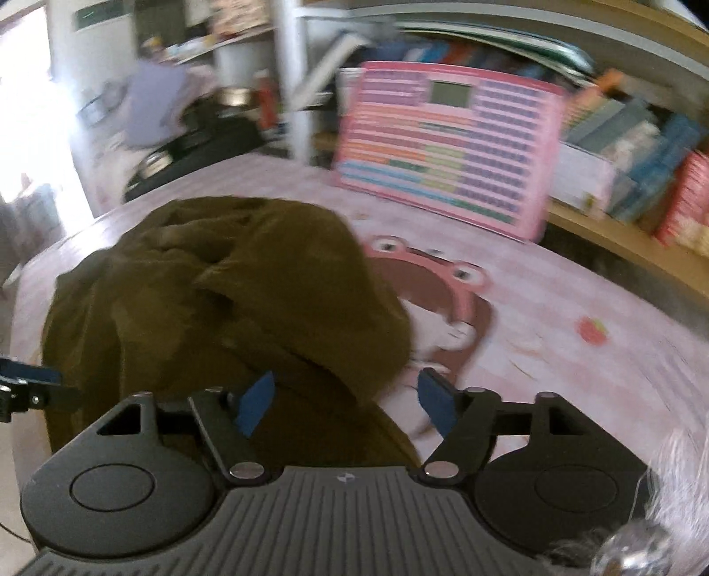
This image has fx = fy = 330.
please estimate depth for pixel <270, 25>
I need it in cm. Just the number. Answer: 50.7
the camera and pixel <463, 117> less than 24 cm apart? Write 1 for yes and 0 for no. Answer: 0
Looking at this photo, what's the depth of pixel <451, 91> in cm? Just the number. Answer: 36.7
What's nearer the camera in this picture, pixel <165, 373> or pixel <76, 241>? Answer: pixel <165, 373>
